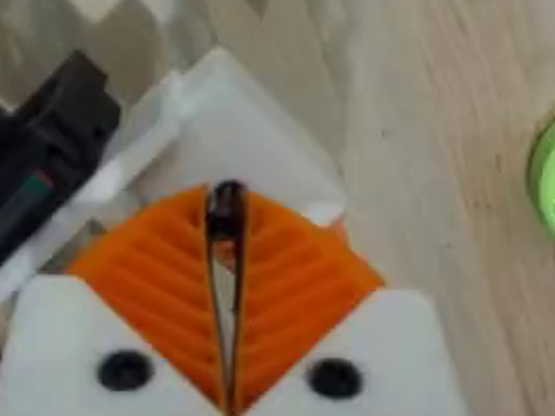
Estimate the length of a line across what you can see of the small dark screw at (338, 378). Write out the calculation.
Physical size ≈ 1.0 cm
Edge pixels: (308, 378), (360, 378)
Size in pixels = 360 − 308 = 52 px
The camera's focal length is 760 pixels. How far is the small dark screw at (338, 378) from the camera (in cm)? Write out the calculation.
Depth = focal length × physical size ÷ size in pixels = 760 × 1.0 ÷ 52 = 14.6 cm
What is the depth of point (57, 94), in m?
0.198
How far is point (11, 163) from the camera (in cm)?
18.8
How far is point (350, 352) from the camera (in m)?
0.154
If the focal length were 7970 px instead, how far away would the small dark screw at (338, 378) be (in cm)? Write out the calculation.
Depth = focal length × physical size ÷ size in pixels = 7970 × 1.0 ÷ 52 = 153.3 cm
